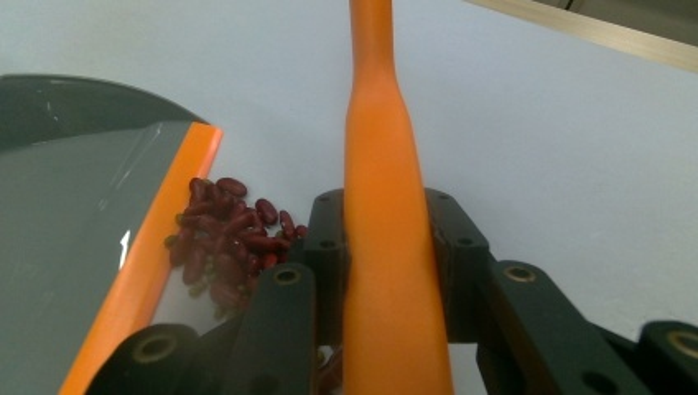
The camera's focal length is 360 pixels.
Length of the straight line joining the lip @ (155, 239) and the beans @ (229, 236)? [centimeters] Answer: 3.4cm
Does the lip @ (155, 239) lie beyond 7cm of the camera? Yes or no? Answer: yes
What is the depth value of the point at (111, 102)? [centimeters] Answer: The camera is 20.3cm from the point at (111, 102).
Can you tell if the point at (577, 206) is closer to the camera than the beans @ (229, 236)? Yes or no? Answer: no
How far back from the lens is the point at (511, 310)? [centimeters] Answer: The point at (511, 310) sits about 6.0cm away.
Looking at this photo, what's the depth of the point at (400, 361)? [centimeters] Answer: Roughly 6.9cm from the viewpoint.
